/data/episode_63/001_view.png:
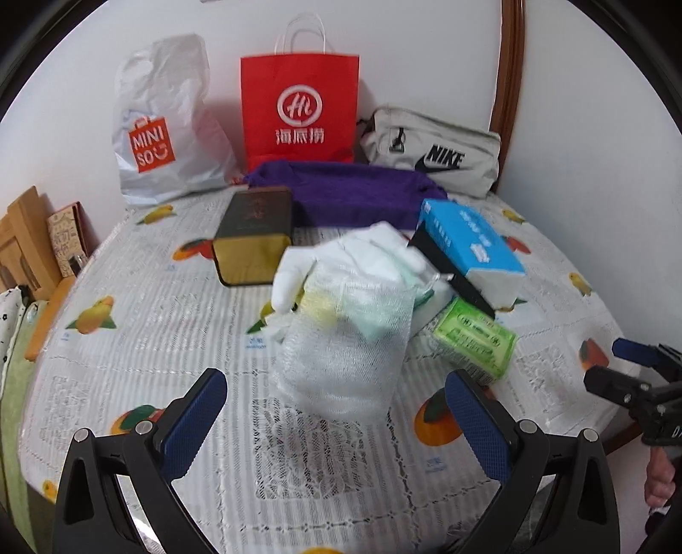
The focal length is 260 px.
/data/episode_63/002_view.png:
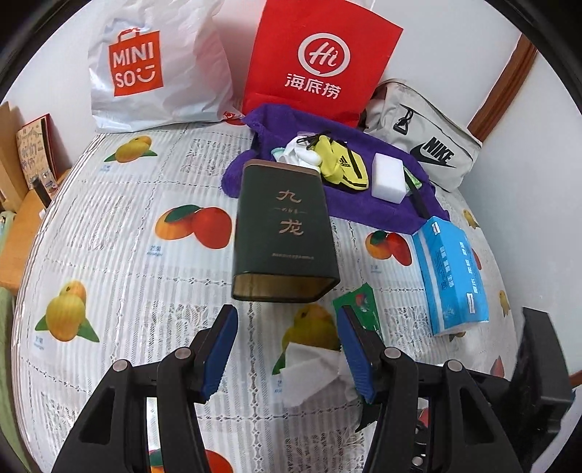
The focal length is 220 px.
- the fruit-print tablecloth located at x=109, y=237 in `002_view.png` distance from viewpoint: 0.18 metres
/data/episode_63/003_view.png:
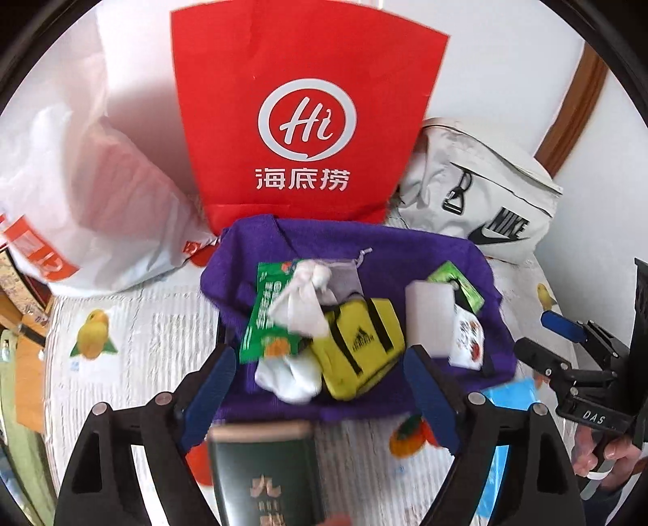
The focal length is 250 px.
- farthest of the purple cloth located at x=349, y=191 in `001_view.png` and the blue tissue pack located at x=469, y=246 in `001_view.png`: the purple cloth
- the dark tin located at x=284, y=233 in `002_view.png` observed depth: 0.17 metres
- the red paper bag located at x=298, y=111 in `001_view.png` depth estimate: 0.41 metres
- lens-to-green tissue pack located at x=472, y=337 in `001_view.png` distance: 0.20 metres
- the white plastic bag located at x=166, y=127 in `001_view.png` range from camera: 0.30 metres
